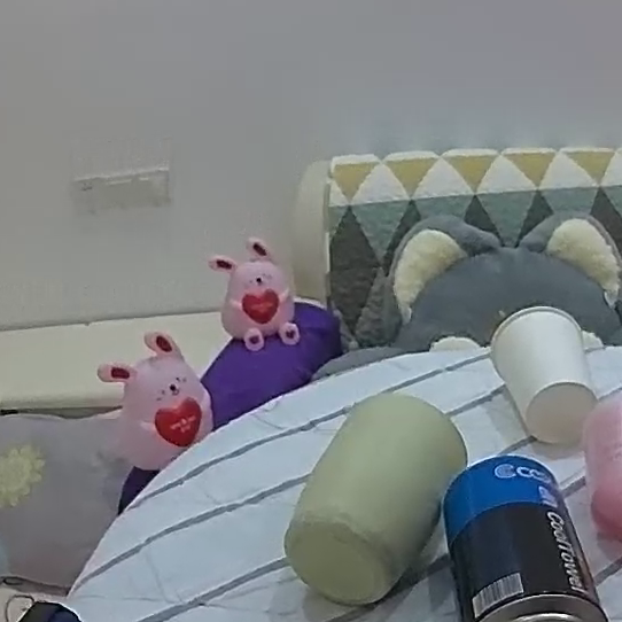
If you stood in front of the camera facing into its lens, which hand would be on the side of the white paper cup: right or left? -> Left
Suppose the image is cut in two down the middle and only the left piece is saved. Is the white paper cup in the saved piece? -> No
